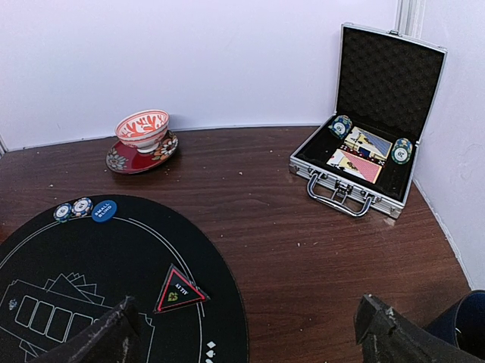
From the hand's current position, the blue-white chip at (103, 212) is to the left.
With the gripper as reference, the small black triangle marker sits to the left.
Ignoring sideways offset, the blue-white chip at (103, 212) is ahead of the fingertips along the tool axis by 0.265 metres.
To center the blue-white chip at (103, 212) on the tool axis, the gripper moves 0.241 metres left and 0.116 metres down.
